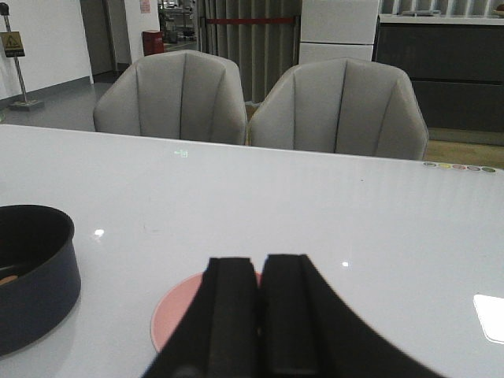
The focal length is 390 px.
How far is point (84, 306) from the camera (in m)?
0.45
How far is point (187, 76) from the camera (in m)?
1.24
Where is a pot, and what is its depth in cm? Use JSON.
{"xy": [31, 276], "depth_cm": 36.6}
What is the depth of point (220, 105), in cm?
116.7
